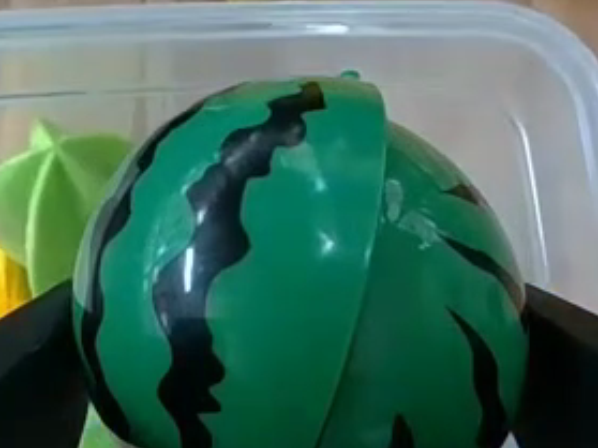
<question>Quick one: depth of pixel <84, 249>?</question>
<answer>about 8.7 centimetres</answer>
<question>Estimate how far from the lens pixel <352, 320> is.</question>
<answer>about 7.4 centimetres</answer>
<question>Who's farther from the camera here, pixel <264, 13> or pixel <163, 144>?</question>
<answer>pixel <264, 13></answer>
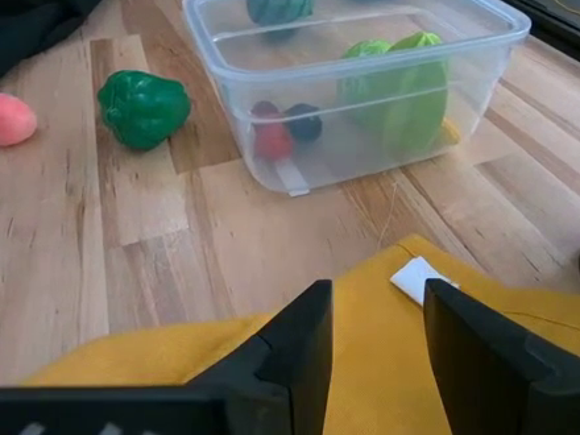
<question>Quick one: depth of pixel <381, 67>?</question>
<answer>about 20.1 centimetres</answer>
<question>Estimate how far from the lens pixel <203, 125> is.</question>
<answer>about 31.3 centimetres</answer>
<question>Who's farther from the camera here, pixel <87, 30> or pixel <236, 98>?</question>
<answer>pixel <87, 30></answer>
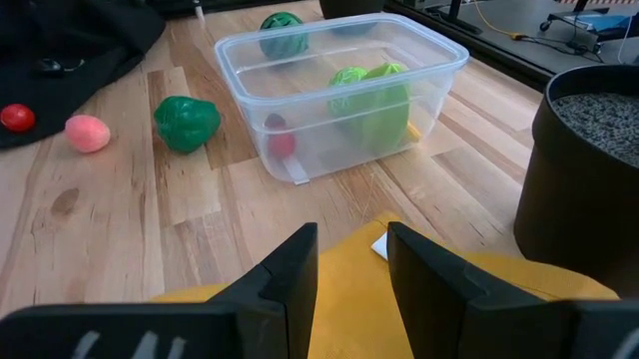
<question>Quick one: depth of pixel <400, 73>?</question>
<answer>about 22.0 centimetres</answer>
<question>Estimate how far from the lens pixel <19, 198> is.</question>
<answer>about 25.1 centimetres</answer>
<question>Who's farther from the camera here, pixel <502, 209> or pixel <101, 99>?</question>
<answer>pixel <101, 99></answer>
